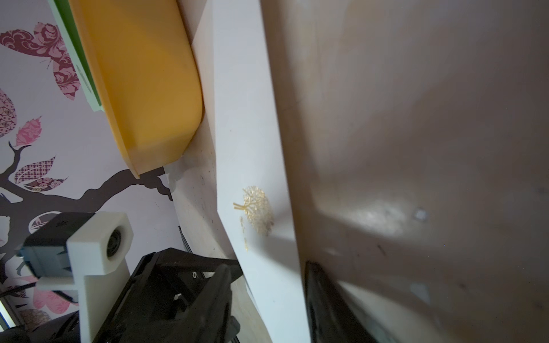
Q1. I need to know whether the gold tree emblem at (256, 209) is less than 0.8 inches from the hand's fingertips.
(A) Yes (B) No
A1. B

